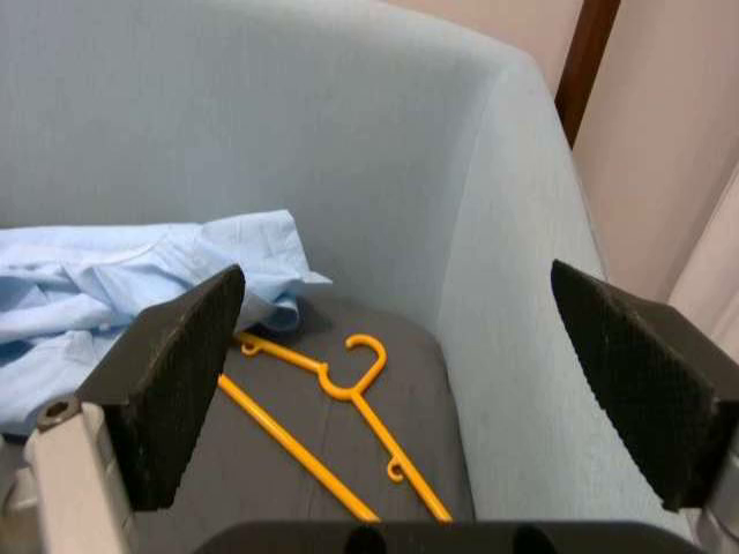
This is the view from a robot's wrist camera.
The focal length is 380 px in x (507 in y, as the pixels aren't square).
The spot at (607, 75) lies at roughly 69 cm from the camera.
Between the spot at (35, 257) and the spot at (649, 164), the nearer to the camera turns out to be the spot at (35, 257).
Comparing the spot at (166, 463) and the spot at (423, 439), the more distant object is the spot at (423, 439).
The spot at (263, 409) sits 44 cm from the camera.
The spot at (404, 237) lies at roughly 65 cm from the camera.
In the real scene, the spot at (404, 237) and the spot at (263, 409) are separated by 33 cm, point to point.
